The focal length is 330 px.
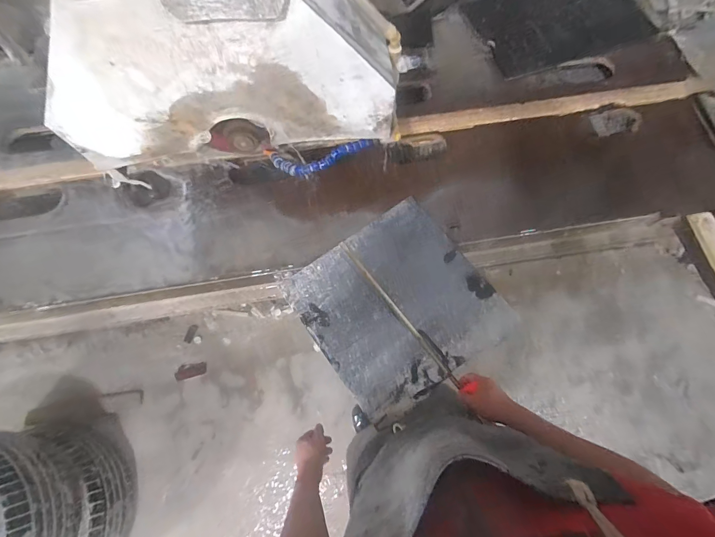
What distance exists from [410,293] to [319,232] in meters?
0.281

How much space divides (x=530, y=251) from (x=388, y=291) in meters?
0.710

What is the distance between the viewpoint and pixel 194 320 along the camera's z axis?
5.035 ft

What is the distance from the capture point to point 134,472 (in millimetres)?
1326

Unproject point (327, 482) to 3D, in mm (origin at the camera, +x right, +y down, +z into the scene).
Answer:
(-124, 879, 1363)

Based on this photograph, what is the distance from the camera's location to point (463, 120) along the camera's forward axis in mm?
965

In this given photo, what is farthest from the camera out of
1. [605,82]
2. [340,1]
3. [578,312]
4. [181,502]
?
[578,312]

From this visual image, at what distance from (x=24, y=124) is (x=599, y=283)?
2274 mm

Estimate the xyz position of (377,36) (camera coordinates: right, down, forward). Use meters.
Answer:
(0.037, -0.433, 0.619)

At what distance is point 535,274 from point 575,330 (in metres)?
0.318

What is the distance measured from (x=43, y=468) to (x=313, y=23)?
4.761 ft

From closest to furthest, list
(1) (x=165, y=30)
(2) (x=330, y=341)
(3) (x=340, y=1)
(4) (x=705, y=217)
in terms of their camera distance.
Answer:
(1) (x=165, y=30) < (3) (x=340, y=1) < (2) (x=330, y=341) < (4) (x=705, y=217)

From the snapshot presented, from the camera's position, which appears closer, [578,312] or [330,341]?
[330,341]

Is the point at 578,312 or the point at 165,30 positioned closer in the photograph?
the point at 165,30

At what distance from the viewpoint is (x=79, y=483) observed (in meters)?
1.120

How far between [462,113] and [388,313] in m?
0.631

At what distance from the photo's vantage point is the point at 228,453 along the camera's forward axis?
1.409 metres

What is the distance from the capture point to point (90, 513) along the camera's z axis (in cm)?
110.0

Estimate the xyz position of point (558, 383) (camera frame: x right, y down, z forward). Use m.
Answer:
(0.870, 0.498, 1.433)

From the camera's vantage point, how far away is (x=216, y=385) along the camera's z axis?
1.475 m

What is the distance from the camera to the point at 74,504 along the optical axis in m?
1.081

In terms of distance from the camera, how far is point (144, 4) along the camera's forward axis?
1.511 feet

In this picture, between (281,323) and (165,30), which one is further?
(281,323)
